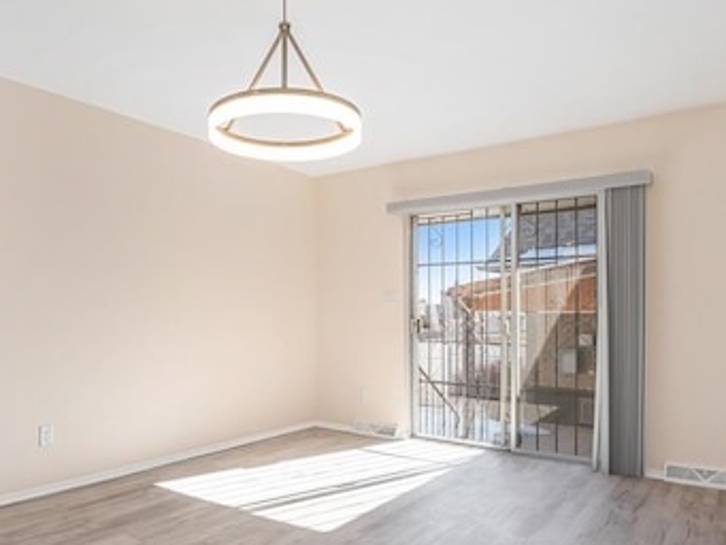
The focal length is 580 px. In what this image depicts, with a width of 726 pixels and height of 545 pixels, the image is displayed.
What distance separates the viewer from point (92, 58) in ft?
10.9

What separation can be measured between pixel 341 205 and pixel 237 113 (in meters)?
3.55

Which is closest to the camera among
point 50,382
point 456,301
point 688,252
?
point 50,382

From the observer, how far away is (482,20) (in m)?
3.15

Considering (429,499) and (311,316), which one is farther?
(311,316)

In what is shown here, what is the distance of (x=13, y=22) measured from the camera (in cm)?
286

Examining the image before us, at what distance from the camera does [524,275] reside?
5208mm

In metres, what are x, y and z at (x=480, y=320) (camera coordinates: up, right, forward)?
(-0.45, 1.01, 5.42)

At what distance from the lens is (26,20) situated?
2.85 metres

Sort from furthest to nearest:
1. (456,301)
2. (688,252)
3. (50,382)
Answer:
(456,301), (688,252), (50,382)

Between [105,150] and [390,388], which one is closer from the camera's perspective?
[105,150]

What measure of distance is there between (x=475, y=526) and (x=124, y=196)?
10.7ft

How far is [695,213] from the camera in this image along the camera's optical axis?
4549 mm

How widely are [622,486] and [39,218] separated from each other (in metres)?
4.36

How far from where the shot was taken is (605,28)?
3311 millimetres

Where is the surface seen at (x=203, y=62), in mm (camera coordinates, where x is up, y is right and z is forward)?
(1232, -967, 3450)

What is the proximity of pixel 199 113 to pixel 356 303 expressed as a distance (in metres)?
2.53

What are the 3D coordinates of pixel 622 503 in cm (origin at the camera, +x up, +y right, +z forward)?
(-147, 160, 382)

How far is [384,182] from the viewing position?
5893mm

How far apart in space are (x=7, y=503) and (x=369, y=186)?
13.7 feet

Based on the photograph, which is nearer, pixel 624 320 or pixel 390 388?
pixel 624 320

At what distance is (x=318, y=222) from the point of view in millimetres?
6294

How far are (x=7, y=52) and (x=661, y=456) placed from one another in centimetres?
512
